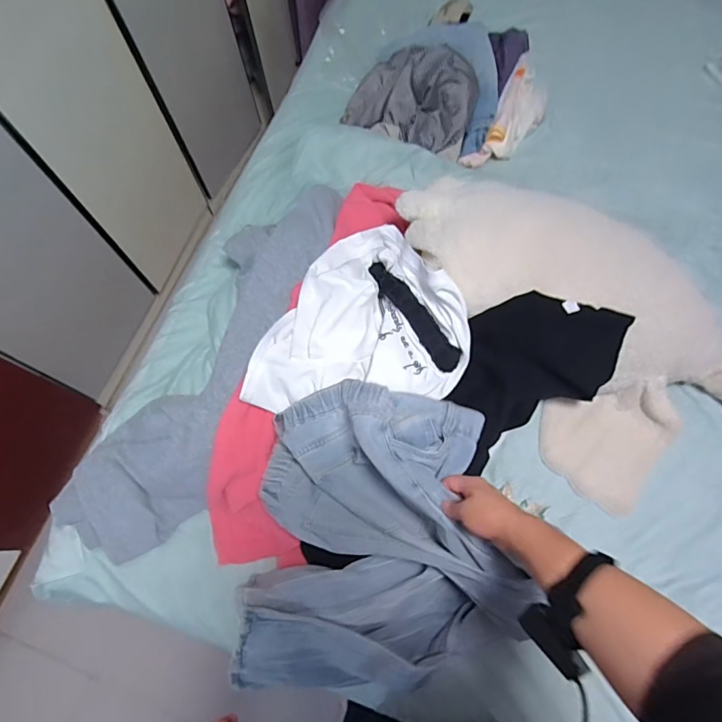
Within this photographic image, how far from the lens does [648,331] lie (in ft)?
2.388

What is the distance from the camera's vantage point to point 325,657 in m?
0.736

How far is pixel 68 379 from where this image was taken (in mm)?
1609

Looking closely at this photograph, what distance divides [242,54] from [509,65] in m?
0.897

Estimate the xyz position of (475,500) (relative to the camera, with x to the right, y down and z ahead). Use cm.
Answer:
(13.3, 16.1, 54.8)

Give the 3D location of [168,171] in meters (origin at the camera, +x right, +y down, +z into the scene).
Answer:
(-0.573, -0.564, 1.416)

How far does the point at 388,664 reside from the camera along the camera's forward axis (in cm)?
69.5

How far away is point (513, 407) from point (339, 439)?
11.84 inches

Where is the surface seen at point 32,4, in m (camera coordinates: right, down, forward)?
(-0.693, -0.751, 1.001)

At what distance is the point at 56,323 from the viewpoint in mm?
1550

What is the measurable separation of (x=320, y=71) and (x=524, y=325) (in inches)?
36.52

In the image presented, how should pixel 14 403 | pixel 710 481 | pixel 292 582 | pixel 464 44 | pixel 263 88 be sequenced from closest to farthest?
pixel 292 582 < pixel 710 481 < pixel 464 44 < pixel 14 403 < pixel 263 88

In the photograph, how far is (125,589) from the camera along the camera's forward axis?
84.4 cm

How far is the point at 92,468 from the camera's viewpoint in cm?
84.5

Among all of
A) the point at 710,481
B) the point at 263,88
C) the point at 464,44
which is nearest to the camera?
the point at 710,481

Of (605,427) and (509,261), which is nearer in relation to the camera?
(509,261)

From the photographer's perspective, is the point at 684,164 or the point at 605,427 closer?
the point at 605,427

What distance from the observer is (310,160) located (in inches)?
40.60

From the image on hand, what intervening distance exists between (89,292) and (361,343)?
1220 mm

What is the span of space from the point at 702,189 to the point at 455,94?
624 millimetres

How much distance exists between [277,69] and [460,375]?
1674 mm

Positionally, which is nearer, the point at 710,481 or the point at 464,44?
the point at 710,481

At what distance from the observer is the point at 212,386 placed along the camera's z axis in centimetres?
85.0
